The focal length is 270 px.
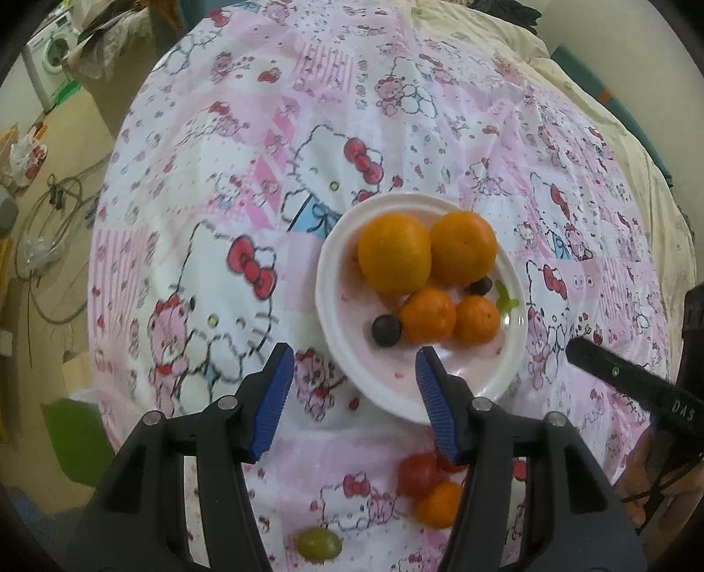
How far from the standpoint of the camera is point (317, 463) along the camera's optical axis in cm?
16.0

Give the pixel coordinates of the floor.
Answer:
[53,229]

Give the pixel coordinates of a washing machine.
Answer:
(51, 62)

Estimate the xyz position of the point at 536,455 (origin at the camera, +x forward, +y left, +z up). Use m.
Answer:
(0.056, -0.055, -0.052)

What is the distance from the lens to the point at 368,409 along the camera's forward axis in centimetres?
18.4

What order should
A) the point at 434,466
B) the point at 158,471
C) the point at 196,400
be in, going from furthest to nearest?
the point at 434,466 > the point at 196,400 > the point at 158,471

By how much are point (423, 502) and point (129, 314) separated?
27.0cm

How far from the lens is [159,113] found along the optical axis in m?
0.186

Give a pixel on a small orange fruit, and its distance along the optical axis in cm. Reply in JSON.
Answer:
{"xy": [438, 504], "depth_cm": 14.4}

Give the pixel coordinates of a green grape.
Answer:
(319,544)

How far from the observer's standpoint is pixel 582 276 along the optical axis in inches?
11.01

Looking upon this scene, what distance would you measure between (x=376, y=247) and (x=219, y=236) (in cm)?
11.0

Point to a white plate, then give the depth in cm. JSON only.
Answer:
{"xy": [484, 367], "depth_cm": 20.8}

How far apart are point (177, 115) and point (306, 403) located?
304 mm

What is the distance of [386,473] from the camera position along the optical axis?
0.557 feet

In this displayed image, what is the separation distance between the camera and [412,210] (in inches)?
9.30

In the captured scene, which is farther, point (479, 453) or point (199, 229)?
point (199, 229)

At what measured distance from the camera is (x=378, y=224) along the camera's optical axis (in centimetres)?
18.7

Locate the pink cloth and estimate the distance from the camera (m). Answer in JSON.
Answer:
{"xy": [220, 176], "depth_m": 0.186}

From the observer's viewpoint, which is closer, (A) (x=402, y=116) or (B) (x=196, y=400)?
(B) (x=196, y=400)

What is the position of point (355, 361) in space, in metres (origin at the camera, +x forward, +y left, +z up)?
(0.176, -0.002, -0.052)

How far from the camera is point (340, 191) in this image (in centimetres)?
23.2

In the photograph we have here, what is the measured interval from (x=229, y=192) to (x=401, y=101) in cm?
23.2
